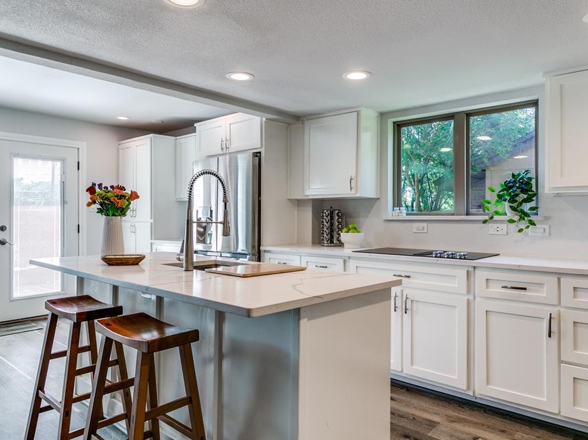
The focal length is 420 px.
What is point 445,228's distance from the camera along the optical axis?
137 inches

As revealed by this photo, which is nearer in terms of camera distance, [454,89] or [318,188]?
[454,89]

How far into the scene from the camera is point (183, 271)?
2150mm

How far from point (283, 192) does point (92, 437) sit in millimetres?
2698

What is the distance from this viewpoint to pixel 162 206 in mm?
4959

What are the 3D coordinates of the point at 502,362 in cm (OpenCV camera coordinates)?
(127, 87, 256)

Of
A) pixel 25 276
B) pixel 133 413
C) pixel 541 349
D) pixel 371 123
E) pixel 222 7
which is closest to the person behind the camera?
pixel 133 413

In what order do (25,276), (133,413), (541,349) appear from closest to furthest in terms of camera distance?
(133,413)
(541,349)
(25,276)

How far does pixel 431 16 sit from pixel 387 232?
2126 mm

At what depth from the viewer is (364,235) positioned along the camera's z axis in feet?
12.8

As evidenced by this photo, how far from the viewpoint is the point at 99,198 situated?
2.55 metres

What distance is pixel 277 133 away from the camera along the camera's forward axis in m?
4.01

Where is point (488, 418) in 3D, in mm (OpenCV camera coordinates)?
(1168, 1189, 2520)

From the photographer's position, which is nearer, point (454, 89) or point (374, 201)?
point (454, 89)

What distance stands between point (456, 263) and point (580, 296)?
682 mm

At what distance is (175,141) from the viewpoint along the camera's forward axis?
5.10 metres

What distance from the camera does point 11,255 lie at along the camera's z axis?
4608 millimetres

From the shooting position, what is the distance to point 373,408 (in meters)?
1.81

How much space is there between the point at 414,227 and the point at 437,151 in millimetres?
676

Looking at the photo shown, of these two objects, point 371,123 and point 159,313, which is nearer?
point 159,313

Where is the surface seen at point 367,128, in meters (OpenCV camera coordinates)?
(0.64, -0.79, 3.66)

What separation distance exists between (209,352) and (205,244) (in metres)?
2.41

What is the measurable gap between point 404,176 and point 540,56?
156 centimetres
